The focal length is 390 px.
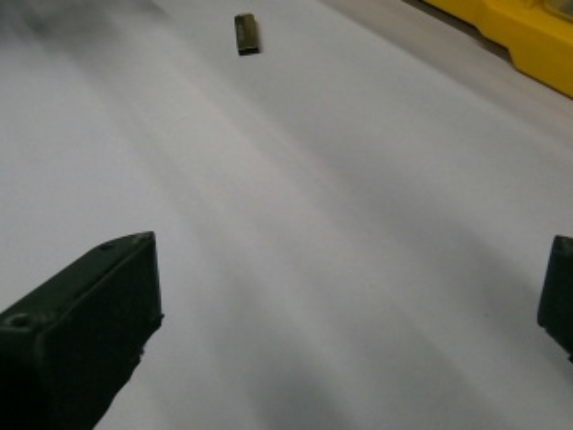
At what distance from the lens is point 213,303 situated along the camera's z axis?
14.4 centimetres

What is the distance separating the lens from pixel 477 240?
14.7 cm

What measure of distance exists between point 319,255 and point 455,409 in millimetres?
68

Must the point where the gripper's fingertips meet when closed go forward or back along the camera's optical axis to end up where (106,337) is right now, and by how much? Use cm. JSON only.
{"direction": "back", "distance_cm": 4.4}

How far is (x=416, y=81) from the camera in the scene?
0.654 ft

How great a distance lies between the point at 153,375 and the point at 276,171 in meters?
0.094

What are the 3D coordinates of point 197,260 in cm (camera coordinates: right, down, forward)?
(-3.5, 1.8, 15.5)

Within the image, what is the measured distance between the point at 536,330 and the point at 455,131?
0.309ft

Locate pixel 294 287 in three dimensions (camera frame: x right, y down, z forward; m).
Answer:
(0.003, 0.027, 0.145)

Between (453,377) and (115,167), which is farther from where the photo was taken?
(115,167)

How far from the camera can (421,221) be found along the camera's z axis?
15.4 cm

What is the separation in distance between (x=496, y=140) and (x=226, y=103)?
0.134m

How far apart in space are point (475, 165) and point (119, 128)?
0.173m

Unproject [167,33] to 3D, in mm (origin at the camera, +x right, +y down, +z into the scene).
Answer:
(-74, -114, 246)

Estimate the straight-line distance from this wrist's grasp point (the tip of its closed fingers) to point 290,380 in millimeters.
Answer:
52

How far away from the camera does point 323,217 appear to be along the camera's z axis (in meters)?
0.160

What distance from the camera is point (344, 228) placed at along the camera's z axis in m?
0.156

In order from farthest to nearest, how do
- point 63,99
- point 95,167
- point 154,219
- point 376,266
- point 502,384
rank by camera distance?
point 63,99, point 95,167, point 154,219, point 376,266, point 502,384

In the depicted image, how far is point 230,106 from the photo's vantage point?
203 mm

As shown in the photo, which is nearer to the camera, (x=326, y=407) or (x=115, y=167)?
(x=326, y=407)

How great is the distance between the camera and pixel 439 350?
0.415 ft

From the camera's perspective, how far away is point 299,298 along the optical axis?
0.466 feet

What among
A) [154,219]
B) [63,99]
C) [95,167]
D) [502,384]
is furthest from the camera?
[63,99]

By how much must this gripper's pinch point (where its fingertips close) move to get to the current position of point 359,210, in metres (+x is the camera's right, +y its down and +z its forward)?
(0.015, -0.008, 0.049)

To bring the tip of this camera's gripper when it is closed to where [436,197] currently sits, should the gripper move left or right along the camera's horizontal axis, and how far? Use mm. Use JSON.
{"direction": "right", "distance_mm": 47}

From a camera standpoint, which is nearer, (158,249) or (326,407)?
(326,407)

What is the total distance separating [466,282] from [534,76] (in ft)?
0.406
